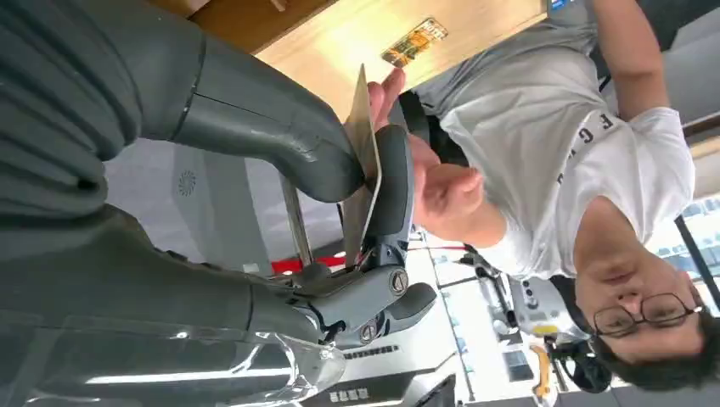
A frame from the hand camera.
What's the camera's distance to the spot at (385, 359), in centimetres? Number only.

509.1

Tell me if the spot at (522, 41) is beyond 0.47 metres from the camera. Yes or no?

Yes.

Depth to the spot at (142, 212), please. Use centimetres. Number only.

271.5

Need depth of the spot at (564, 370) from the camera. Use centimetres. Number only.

170.6

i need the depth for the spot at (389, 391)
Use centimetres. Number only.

487.9

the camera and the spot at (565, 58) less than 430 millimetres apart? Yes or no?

No.

